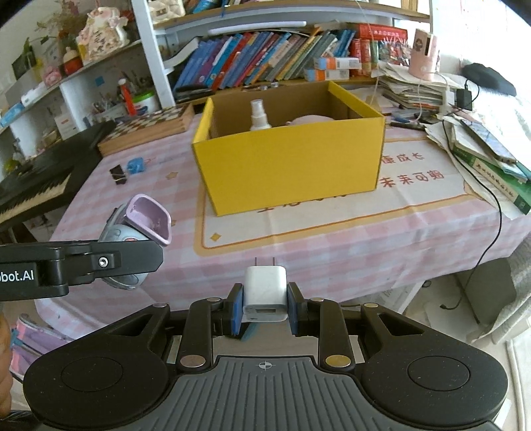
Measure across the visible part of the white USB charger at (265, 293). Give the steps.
Actual size ≈ 3.2 cm
Opposite edges: (265, 265), (265, 322)
Apparent size = 322 - 265 = 57 px
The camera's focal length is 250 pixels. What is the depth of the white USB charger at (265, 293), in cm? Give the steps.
Distance from the camera = focal length × actual size / apparent size = 250 × 3.2 / 57 = 14.0 cm
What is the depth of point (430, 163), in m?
0.380
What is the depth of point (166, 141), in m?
0.582
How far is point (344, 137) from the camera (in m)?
0.277
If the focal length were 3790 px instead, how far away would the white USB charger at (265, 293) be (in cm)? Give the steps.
Distance from the camera = focal length × actual size / apparent size = 3790 × 3.2 / 57 = 212.8 cm
